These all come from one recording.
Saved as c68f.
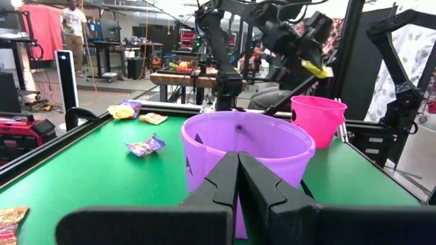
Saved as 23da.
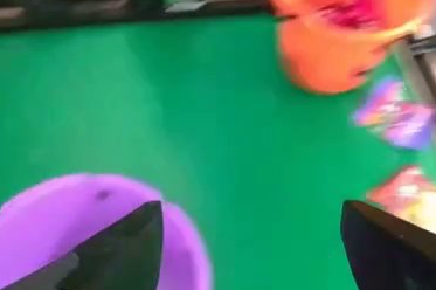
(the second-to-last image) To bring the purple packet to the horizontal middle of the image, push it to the right.
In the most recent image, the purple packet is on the right.
